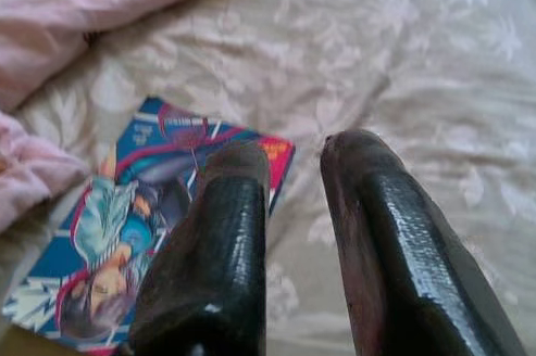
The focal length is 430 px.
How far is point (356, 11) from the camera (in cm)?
50.4
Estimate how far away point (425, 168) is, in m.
0.386
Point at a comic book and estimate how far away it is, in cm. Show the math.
Position in the image: (140, 228)
Edges: (74, 347), (230, 123)
Apparent size = sqrt((230 - 74)^2 + (347 - 123)^2) = 273 px
Real size ≈ 20.7 cm
Depth = focal length * real size / apparent size = 430 * 20.7 / 273 = 32.6 cm
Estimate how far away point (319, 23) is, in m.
0.492
